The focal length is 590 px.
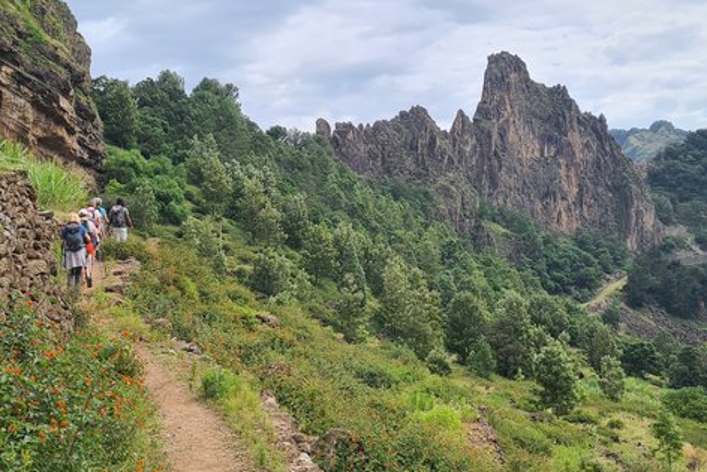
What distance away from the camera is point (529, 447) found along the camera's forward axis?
69.2ft

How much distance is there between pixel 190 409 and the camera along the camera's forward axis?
39.3 feet

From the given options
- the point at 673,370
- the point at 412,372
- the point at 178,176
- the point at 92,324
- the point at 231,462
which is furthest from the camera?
the point at 673,370

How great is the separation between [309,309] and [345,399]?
84.2 ft

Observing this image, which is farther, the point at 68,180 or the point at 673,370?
the point at 673,370

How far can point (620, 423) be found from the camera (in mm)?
31859

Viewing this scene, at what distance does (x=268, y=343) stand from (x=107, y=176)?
36.6 metres

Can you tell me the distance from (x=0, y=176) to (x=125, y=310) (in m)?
5.77

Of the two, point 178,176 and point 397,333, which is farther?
point 178,176

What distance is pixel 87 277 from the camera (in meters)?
16.2

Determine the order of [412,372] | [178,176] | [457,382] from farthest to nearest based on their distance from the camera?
[178,176], [457,382], [412,372]

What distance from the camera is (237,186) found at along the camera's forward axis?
63.4m

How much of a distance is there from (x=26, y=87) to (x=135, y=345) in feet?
102

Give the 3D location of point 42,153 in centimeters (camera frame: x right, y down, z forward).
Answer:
(-2035, -549, 3939)

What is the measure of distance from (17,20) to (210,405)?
38956mm

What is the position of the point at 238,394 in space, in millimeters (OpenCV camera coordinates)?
(-2366, 3275, 12740)

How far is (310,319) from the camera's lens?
112 ft

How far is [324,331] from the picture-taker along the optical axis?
31.5 m

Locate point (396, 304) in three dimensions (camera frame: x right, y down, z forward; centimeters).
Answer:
(345, 539, 4735)

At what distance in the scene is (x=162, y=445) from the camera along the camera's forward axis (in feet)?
32.3

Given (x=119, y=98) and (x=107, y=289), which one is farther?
(x=119, y=98)

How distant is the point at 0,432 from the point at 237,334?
1132 cm

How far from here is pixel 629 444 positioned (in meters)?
28.1
